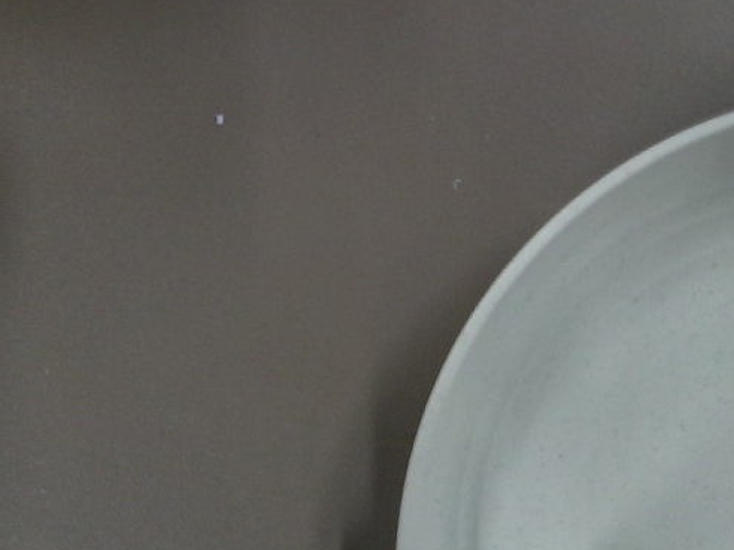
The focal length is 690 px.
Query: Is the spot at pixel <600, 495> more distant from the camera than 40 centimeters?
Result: no
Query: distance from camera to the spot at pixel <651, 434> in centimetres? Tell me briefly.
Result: 16.1 centimeters, roughly.
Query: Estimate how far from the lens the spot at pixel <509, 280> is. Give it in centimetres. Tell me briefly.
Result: 14.7 centimeters, roughly.
